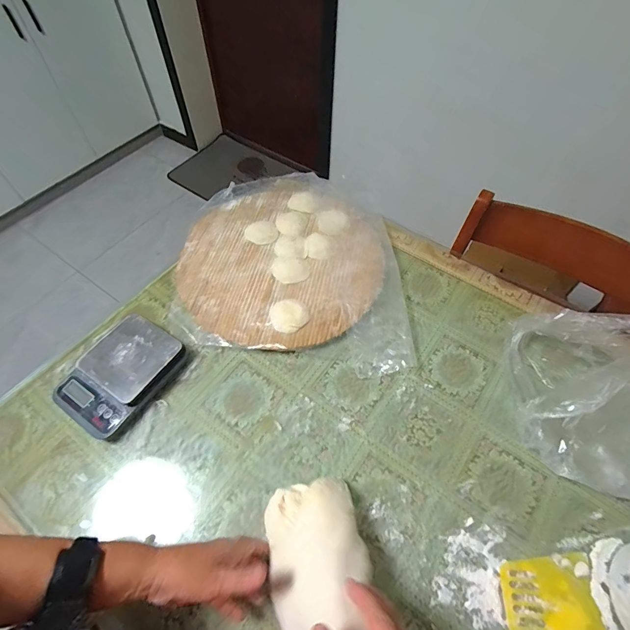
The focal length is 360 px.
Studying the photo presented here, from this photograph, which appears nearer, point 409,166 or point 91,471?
point 91,471

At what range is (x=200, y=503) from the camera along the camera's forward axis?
1.668 ft

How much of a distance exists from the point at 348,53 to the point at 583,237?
1078mm

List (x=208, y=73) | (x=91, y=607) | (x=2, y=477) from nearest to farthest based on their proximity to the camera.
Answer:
(x=91, y=607) → (x=2, y=477) → (x=208, y=73)

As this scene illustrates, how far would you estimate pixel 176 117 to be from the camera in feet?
7.019

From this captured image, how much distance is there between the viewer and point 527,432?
52.1 centimetres

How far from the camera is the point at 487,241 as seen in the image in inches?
29.32

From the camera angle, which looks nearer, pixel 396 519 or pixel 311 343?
pixel 396 519

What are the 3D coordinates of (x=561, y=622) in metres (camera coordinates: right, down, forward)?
(0.294, 0.367, 0.435)

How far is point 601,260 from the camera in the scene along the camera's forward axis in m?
0.660

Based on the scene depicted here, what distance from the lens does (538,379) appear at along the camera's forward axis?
0.600 m

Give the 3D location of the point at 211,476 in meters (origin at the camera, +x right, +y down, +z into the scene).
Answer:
(-0.150, 0.234, 0.529)

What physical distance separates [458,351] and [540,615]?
0.355 m

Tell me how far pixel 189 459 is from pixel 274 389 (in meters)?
0.162

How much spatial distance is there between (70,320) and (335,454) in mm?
1549

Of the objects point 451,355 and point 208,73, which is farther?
point 208,73

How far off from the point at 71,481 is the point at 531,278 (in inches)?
58.44

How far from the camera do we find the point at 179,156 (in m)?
2.068

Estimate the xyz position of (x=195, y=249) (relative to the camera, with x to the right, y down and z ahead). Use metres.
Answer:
(-0.241, -0.133, 0.734)

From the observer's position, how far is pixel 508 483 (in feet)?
1.703

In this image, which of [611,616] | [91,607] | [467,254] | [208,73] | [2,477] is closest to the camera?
[91,607]

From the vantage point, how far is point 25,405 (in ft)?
1.910

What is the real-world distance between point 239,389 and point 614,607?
55.4 centimetres
